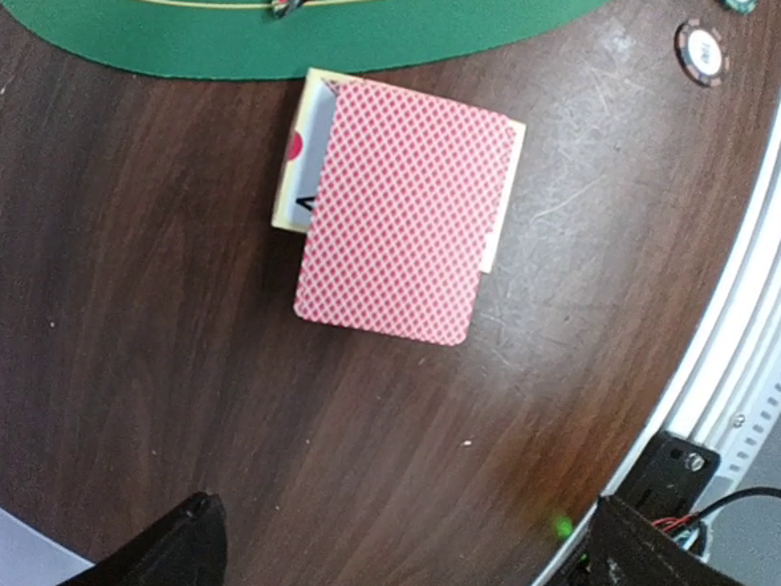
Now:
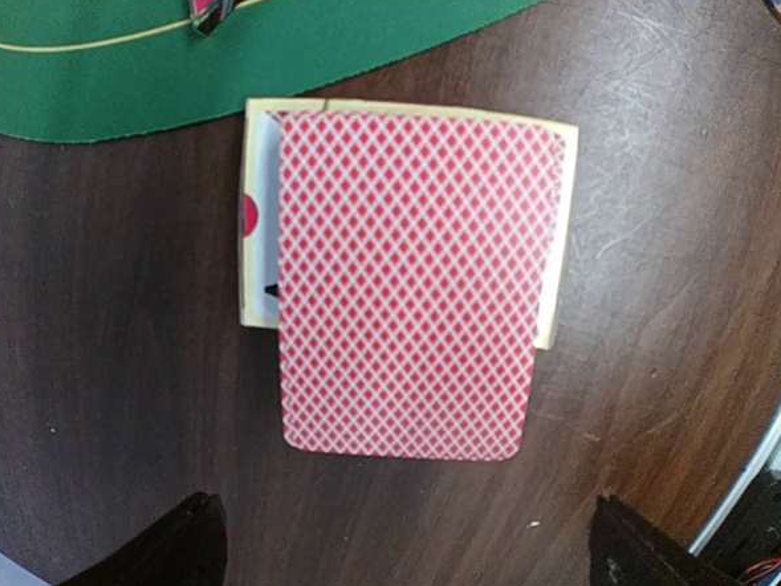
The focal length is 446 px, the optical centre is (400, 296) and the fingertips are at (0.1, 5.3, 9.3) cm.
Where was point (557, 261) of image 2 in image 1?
[500, 218]
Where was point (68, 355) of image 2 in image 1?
[91, 252]
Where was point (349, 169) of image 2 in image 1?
[379, 121]
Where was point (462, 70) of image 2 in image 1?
[452, 80]
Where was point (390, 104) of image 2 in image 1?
[407, 89]
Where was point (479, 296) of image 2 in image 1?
[444, 221]
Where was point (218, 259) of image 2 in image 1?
[252, 183]
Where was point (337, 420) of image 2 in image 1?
[338, 296]
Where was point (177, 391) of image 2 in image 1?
[189, 288]
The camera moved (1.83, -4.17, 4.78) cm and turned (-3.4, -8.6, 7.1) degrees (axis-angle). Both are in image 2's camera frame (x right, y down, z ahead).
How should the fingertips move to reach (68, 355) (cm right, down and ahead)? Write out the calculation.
In image 1: (91, 252)
Lens distortion: too large to triangulate
Estimated depth ≈ 15.4 cm
Right of the camera ≈ -14.2 cm
Down from the camera ≈ 2.6 cm
Offset = (right, down, depth) - fingertips = (-14.2, 2.6, 15.4) - (0.1, 5.3, 9.3) = (-14.3, -2.7, 6.1) cm
Would the fingertips close on that exact spot? no
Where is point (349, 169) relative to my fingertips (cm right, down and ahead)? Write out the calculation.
In image 1: (379, 121)
Lens distortion: too large to triangulate
Estimated depth ≈ 9.7 cm
Right of the camera = (x - centre x) · depth / focal length = (349 - 400) · 9.7 / 446 = -1.1 cm
Down from the camera = (y - centre y) · depth / focal length = (169 - 296) · 9.7 / 446 = -2.8 cm
Offset = (right, down, depth) - fingertips = (-1.1, -2.8, 9.7) - (0.1, 5.3, 9.3) = (-1.2, -8.1, 0.4) cm
Would the fingertips close on that exact spot? no
